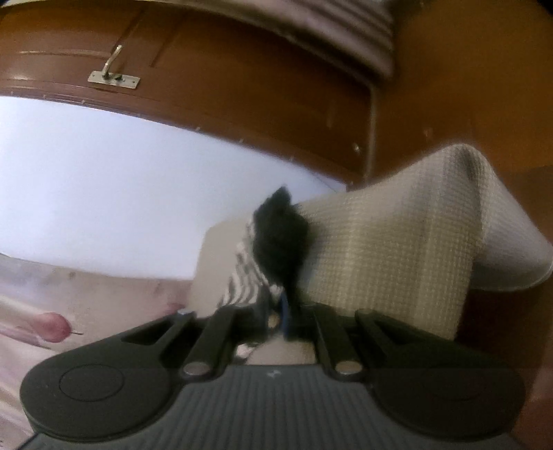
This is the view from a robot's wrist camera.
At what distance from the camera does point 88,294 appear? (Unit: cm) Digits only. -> 52.1
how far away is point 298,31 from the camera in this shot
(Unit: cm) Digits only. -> 68.1
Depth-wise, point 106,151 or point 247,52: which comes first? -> point 106,151
